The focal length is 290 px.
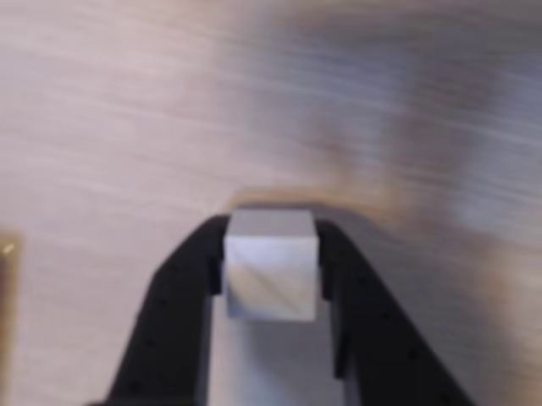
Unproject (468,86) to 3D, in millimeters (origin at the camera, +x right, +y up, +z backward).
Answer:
(90, 54, -132)

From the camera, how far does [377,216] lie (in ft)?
0.46

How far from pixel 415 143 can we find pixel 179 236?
0.395 feet

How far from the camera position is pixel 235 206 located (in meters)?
0.14

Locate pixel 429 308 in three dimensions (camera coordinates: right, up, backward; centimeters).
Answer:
(7.8, -4.9, -14.3)

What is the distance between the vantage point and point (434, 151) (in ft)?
0.45

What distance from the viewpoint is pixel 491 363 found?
143 millimetres

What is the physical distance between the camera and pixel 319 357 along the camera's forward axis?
150 millimetres

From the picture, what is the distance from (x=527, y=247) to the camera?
0.454ft

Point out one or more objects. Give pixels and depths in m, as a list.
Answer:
- white block (271,274): 0.110 m

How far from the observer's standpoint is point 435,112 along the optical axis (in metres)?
0.13

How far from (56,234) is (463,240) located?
19.6cm

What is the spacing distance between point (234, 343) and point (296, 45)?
5.77 inches

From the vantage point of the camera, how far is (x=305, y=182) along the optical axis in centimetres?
13.9

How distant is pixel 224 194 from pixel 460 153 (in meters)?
0.11
